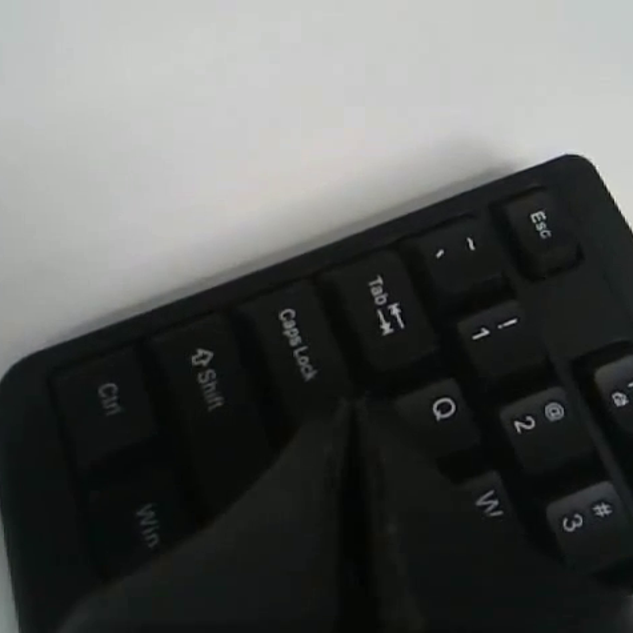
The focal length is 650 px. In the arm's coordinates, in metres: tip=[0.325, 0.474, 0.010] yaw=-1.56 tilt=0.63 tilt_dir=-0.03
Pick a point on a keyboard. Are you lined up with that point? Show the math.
Keyboard: pixel (505, 313)
Where the gripper would land, going straight down: (345, 478)
Gap right in the picture ~ 0.030 m
Gap up in the picture ~ 0.033 m
Picture right, in the arm's axes = (cos(yaw), sin(yaw)) = (cos(-1.56), sin(-1.56)) = (0.011, -1.000)
Picture up, in the arm's axes = (-sin(yaw), cos(yaw)) = (1.000, 0.011)
Move = gap right * picture right + gap up * picture up = 0.030 * (0.011, -1.000) + 0.033 * (1.000, 0.011) = (0.033, -0.030) m
Goal = tip + move = (0.325, 0.474) + (0.033, -0.030) = (0.358, 0.444) m
Distance to move = sqrt(0.033**2 + (-0.030)**2) = 0.045 m
Lined up (within 0.02 m)? 0.045 >= 0.02, so no
